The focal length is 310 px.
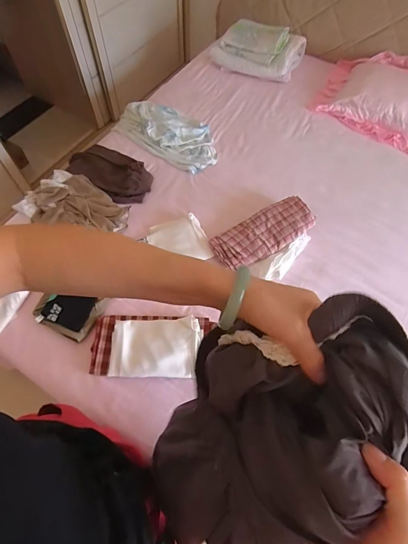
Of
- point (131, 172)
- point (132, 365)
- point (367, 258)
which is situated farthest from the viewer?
point (131, 172)

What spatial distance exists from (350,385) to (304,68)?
5.956ft

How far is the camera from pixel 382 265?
1043 millimetres

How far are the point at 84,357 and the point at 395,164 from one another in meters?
1.343

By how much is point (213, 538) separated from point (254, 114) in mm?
1502

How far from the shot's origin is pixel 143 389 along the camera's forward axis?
0.854 meters

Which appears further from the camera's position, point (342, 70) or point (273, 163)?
point (342, 70)

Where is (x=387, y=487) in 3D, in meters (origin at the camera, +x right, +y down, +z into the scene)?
(0.134, 0.157, 0.232)

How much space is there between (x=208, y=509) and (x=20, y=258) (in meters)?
0.318

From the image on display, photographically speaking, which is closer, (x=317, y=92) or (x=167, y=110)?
(x=167, y=110)

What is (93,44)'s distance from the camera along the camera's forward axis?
61.62 inches

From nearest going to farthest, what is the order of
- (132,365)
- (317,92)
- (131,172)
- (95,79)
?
(132,365) → (131,172) → (317,92) → (95,79)

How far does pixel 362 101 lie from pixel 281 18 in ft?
2.201

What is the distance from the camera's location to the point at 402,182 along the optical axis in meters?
1.200

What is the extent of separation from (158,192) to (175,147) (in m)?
0.232

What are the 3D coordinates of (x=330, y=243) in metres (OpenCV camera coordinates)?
(0.440, -0.098, 1.086)

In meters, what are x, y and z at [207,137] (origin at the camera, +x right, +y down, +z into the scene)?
(0.015, -0.572, 1.321)

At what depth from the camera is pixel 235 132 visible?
4.494ft

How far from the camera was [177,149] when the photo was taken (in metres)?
1.266

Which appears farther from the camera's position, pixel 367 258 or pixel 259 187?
pixel 259 187

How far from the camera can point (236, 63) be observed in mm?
1504

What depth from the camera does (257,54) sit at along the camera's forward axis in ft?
4.854

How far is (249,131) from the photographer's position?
1.367 meters
